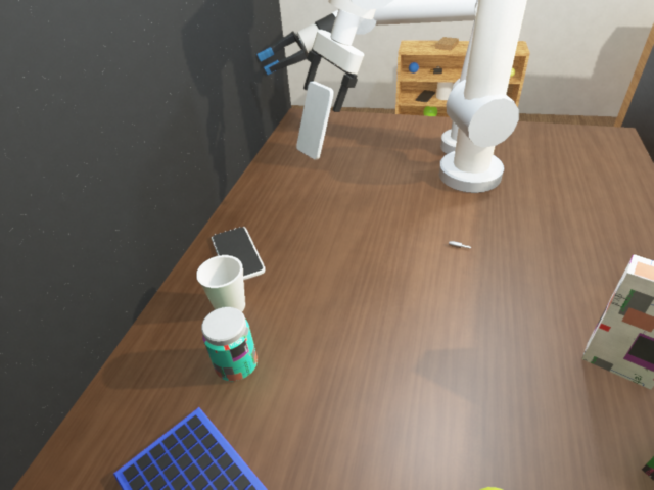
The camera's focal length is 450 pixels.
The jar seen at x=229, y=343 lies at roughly 25in from the camera.
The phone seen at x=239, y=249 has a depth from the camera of 36in.
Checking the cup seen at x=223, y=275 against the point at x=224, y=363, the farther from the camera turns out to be the cup seen at x=223, y=275.
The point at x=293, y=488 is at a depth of 23in.
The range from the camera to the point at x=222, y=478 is 22in.
